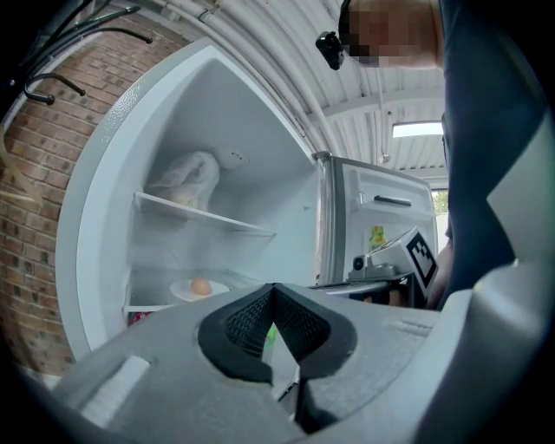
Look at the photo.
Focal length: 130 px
What's the range from the camera to the surface at 264,225? Give it in centimetres. No need to be exact. Just the number. 51
Distance from the surface at 259,292 to the surface at 290,234? Give it in centimetres. No need to be exact. Just the number. 35
Give me the range from the camera to the surface at 318,181. Give it in centimetres. No need to be exact. Just the number. 42
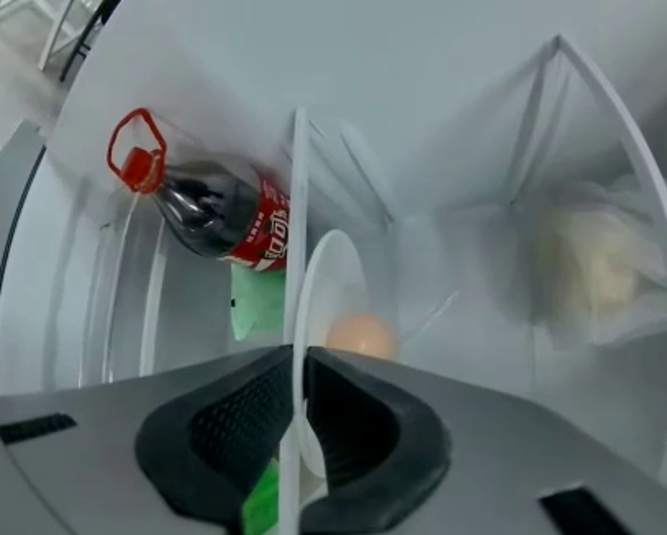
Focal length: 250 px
What's the range from the camera to the surface at 351,110? Give it in centimetres. No need to be exact. Just the number. 17
Distance from the surface at 507,74 to the surface at 415,207? Give it in centimetres. No need to be exact. Just the number. 23
Give me the range from the camera to the surface at 507,74. Give it in centimetres. No need to be exact. Just the number. 13
